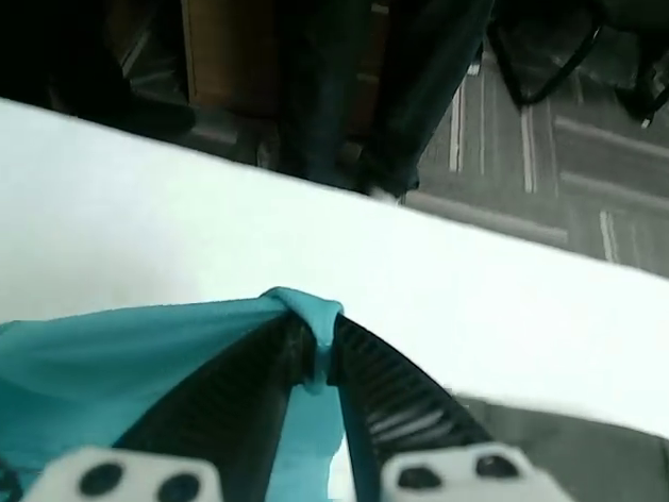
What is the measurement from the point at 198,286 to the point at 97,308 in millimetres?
59

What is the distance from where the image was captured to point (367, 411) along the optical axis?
9.3 cm

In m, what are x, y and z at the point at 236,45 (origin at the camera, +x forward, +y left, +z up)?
(1.164, 0.235, 0.495)

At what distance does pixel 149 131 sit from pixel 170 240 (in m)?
0.957

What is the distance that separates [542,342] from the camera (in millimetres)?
333

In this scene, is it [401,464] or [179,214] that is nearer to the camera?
[401,464]

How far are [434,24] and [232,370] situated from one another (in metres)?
0.779

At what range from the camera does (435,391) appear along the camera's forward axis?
98mm

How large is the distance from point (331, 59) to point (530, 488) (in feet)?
2.650

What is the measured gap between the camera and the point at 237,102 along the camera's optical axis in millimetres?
1267

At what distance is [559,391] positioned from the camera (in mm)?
318

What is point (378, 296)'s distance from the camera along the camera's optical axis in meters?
0.328

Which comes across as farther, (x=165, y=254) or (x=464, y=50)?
(x=464, y=50)

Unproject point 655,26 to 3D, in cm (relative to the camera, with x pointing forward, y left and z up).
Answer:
(126.4, -86.1, 60.3)

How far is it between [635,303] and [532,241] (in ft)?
2.981

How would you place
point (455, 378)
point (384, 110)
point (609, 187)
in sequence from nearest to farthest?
point (455, 378)
point (384, 110)
point (609, 187)

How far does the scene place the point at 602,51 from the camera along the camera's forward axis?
1.672 m

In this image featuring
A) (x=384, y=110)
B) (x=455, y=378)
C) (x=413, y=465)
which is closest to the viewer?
(x=413, y=465)

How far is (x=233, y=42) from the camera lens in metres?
1.157

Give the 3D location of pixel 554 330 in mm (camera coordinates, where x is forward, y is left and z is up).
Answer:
(339, -157, -56)

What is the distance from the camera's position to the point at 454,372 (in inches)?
12.24

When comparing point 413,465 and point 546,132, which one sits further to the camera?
point 546,132

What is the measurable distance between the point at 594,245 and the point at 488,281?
107.6 centimetres
